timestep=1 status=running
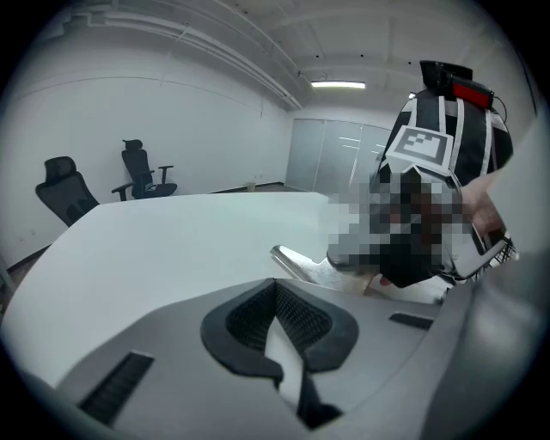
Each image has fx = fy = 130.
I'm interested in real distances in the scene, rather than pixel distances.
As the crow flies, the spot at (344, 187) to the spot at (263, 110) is 312 cm.
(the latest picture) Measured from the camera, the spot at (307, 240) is 26 cm away.
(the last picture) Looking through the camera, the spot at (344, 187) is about 355 cm away.
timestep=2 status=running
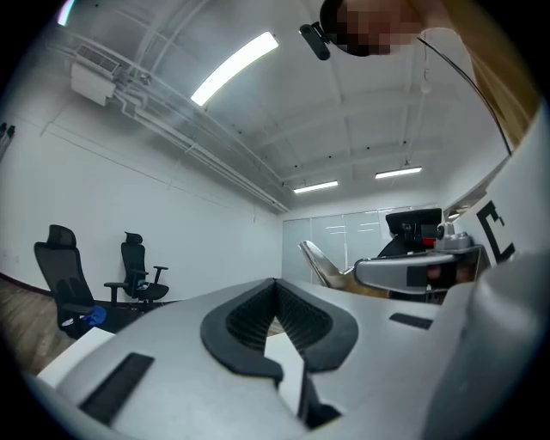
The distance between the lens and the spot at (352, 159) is 302 cm.
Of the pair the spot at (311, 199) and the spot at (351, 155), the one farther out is the spot at (311, 199).
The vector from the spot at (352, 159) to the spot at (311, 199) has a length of 191 cm.
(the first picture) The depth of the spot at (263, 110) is 279 cm.
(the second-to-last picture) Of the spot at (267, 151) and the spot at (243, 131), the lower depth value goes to the spot at (243, 131).
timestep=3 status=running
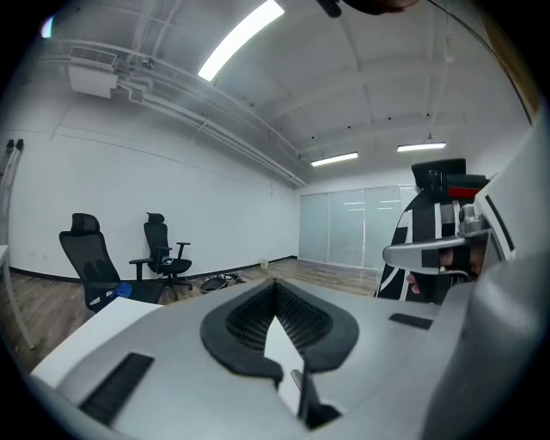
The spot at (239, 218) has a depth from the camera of 289 cm.
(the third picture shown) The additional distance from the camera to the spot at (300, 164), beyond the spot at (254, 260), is 94 cm.
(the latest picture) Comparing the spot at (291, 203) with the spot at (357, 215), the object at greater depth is the spot at (291, 203).
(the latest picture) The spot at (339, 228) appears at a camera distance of 372 cm.
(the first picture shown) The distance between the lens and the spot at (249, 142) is 288 cm.
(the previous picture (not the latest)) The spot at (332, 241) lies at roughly 374 cm from the camera.
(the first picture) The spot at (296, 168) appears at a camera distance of 417 cm.
